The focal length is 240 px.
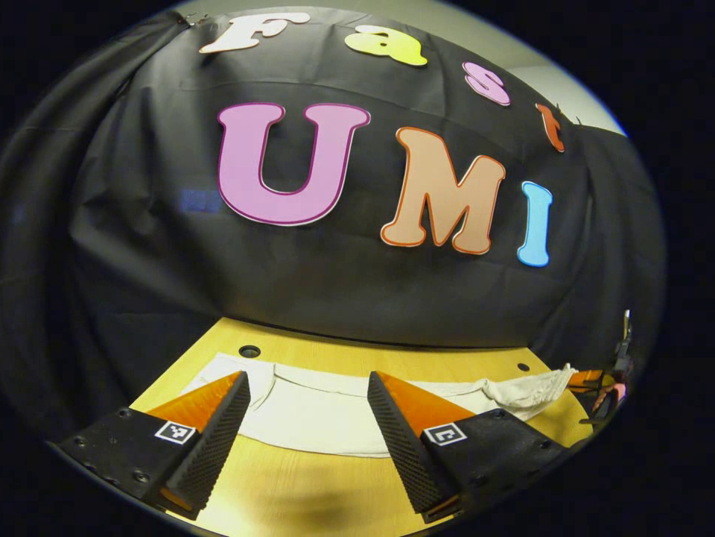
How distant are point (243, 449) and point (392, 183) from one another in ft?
2.064

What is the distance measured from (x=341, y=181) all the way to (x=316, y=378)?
1.549 feet

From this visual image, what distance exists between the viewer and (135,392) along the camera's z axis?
43.5 centimetres

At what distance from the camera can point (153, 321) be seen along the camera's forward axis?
48.8cm

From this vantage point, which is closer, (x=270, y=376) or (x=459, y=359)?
(x=270, y=376)

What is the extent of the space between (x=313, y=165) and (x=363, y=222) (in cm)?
17.1

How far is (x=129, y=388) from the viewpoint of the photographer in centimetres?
42.7

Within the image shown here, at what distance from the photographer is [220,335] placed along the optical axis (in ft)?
1.792

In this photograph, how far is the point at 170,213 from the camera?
1.403 feet

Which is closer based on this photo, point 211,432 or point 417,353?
point 211,432

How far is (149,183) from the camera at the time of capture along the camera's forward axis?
377 mm

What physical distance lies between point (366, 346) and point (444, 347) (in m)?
0.252

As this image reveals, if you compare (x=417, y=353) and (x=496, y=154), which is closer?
(x=496, y=154)

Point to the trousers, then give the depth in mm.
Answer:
[313,410], 380 mm

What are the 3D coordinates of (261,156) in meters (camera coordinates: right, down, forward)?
(-0.188, -0.268, 0.414)

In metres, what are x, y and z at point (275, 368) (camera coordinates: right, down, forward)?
(-0.170, 0.250, 0.456)

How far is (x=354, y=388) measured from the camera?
45.1 centimetres

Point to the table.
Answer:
(284, 477)

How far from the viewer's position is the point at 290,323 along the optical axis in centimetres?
60.1
